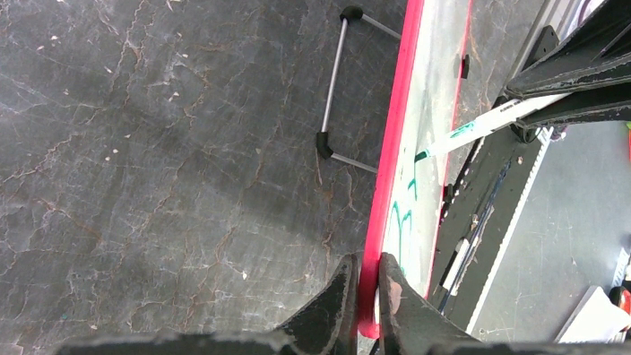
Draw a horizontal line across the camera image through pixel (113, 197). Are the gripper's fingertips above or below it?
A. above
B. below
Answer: B
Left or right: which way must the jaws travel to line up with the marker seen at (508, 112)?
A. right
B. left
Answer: A
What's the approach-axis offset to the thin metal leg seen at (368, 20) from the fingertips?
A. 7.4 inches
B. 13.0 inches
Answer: B
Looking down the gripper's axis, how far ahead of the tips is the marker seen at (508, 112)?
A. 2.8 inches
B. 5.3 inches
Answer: A
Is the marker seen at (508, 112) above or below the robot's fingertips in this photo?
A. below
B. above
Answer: B
